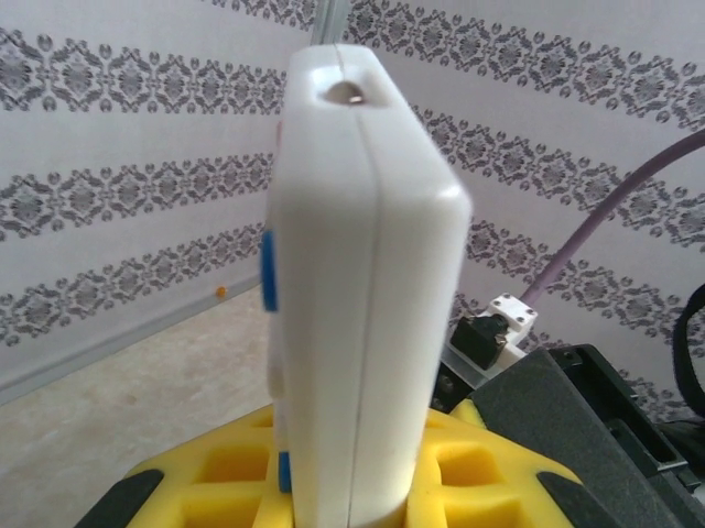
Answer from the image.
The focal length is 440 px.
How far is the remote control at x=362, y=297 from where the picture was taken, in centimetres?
4.3 cm
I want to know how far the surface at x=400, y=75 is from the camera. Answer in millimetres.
686 mm
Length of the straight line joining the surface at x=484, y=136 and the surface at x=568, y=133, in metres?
0.115 m
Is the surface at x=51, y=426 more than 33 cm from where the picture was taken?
yes
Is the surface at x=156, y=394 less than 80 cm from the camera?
yes
